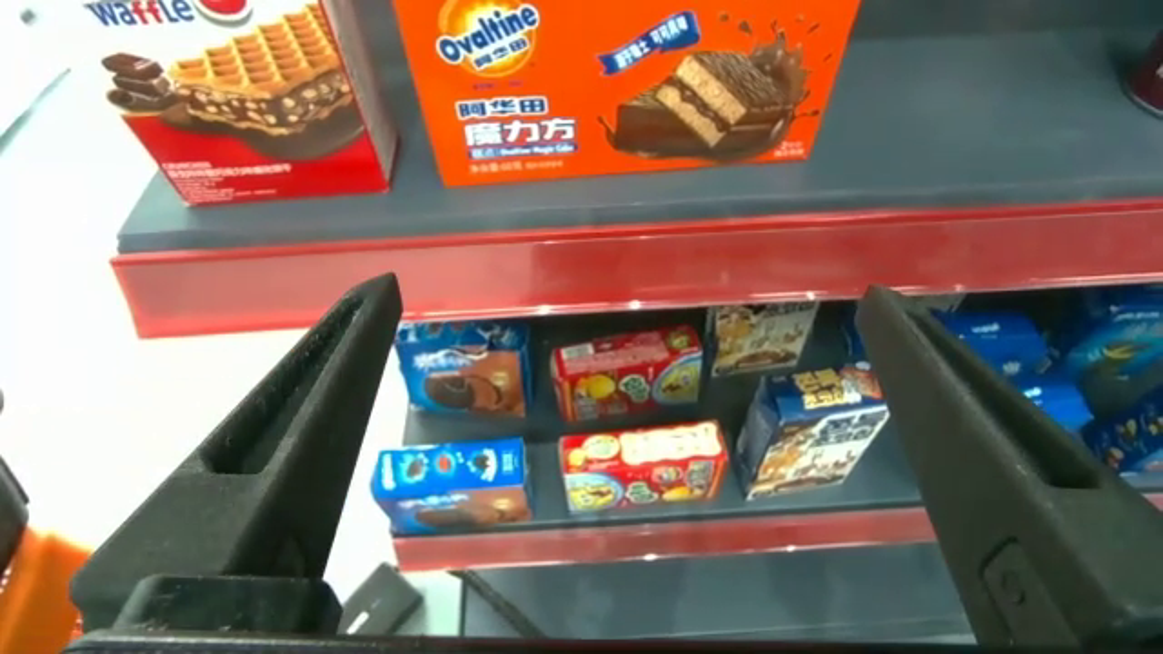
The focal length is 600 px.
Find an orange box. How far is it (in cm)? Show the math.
Position in the image: (595, 88)
Edge pixels: (418, 92), (829, 92)
Span in the image = 829 - 418 = 411 px
Physical span ≈ 17.1 cm
Distance = focal length * physical span / span in the image = 600 * 17.1 / 411 = 25.0 cm
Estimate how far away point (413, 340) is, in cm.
58.3
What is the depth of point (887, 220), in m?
0.262
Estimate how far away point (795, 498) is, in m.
0.574
